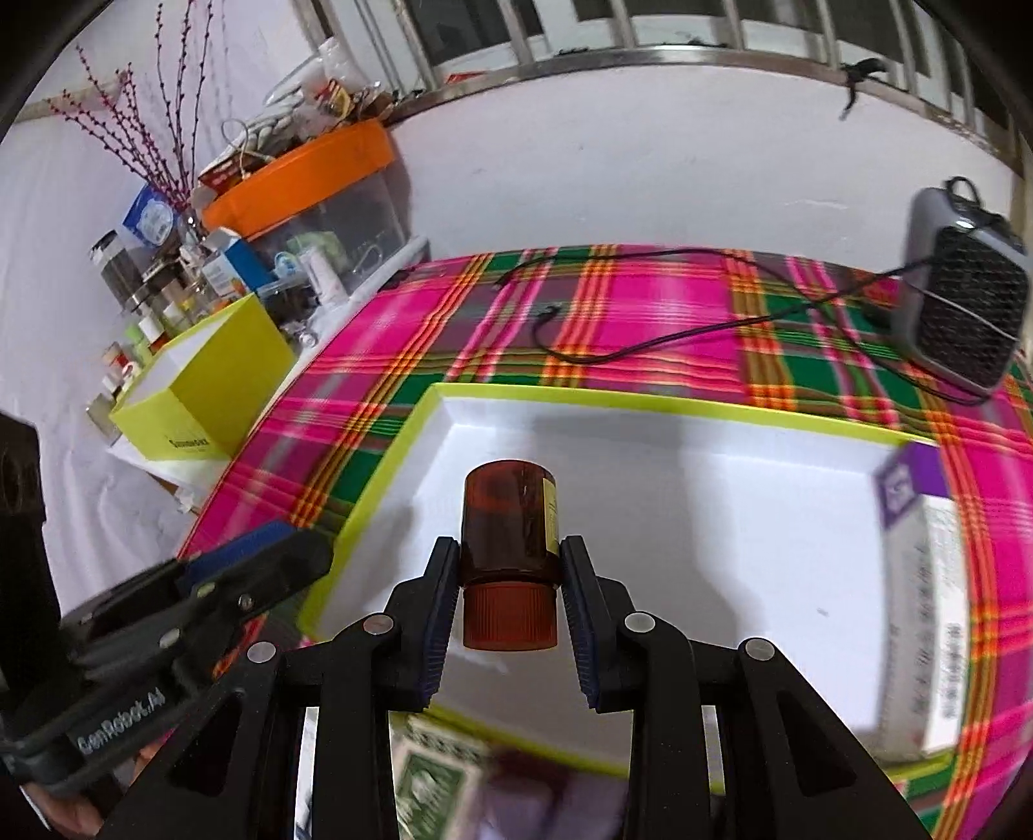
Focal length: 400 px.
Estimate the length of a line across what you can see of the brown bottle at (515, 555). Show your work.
Physical span: about 2.8 cm
Opposite edges: (461, 555), (558, 555)
Span in the image = 558 - 461 = 97 px
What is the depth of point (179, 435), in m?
0.303
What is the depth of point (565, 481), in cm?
19.8
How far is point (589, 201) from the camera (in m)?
0.477
